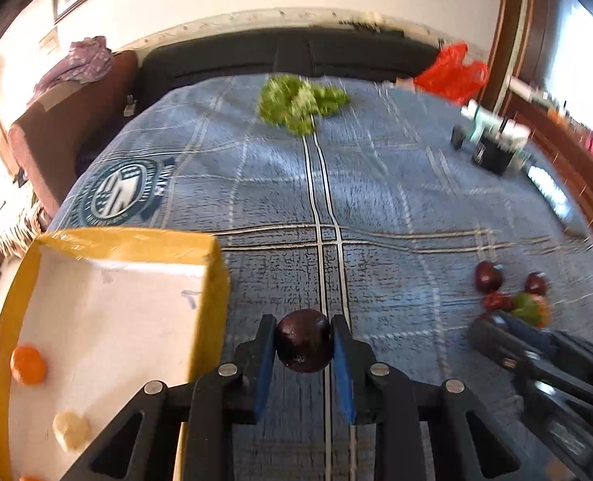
Query: distance camera the point at (x=269, y=222)
Measure in inches.
Result: 8.0 inches
Query: What's the length of the vector from the point at (x=246, y=436) to the dark plum at (x=304, y=341) in inches? If something is missing from the image, reply 'NOT_FOUND'.
Result: 2.9 inches
Query: In this picture, how far from the camera is the point at (x=438, y=183) in inches?
Result: 9.5 inches
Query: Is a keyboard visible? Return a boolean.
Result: false
Query: Which is closer to where the photo was taken from, the point at (x=472, y=170) or the yellow box at (x=130, y=245)? If something is missing from the image, reply 'NOT_FOUND'.
Result: the yellow box at (x=130, y=245)
